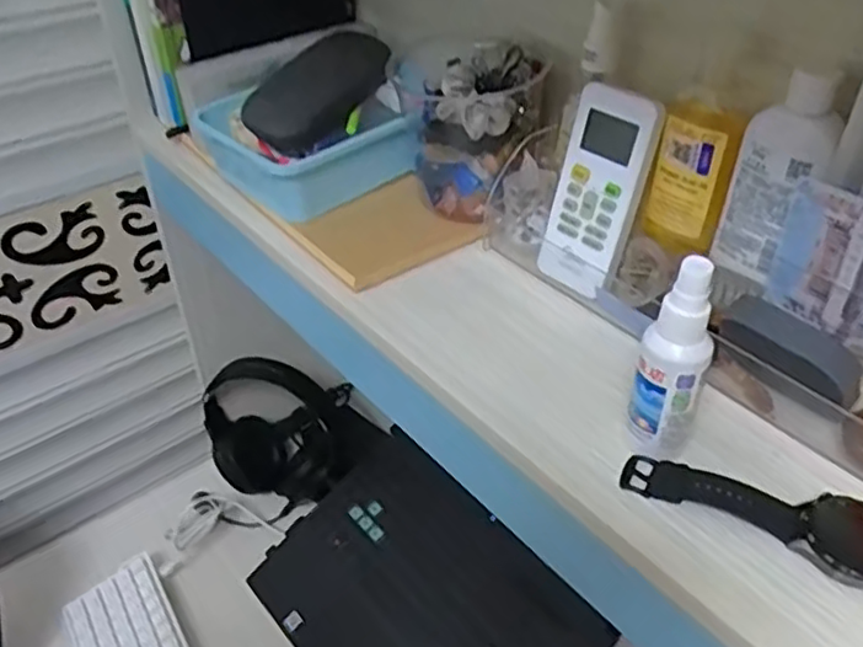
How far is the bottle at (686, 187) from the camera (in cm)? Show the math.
Opposite edges: (711, 105), (668, 251)
Physical size: about 9.4 cm
Size in the image = sqrt((711 - 668)^2 + (251 - 105)^2) = 152 px
Focal length: about 760 px
Distance from the camera = focal length * physical size / size in the image = 760 * 9.4 / 152 = 47.0 cm
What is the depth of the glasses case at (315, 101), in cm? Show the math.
Opposite edges: (260, 140), (383, 42)
Physical size: about 12.8 cm
Size in the image = sqrt((383 - 260)^2 + (140 - 42)^2) = 157 px
Distance from the camera = focal length * physical size / size in the image = 760 * 12.8 / 157 = 62.0 cm
